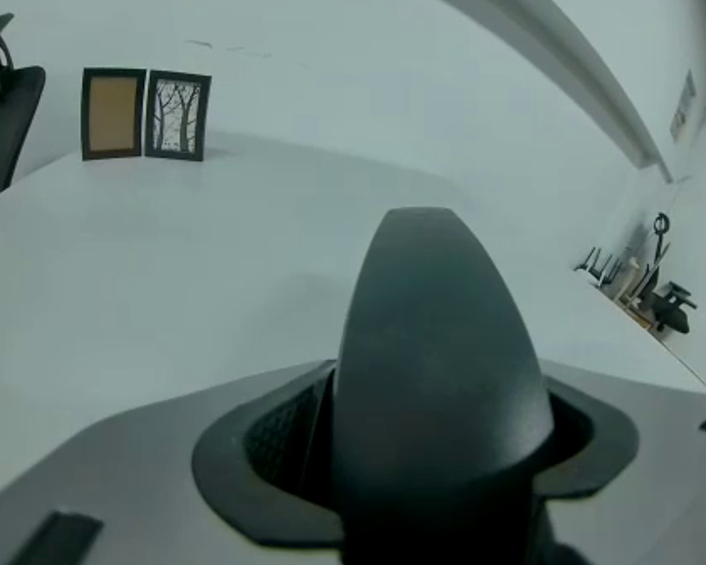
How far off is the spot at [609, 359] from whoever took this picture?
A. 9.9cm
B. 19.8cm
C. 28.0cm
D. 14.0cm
B. 19.8cm
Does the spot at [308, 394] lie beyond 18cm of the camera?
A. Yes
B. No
B. No
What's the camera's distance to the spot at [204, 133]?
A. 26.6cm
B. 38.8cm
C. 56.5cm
B. 38.8cm
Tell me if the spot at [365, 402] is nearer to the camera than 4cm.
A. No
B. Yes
A. No
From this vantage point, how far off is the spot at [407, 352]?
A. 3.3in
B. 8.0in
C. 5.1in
A. 3.3in
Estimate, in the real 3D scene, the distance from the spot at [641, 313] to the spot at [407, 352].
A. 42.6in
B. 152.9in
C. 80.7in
C. 80.7in
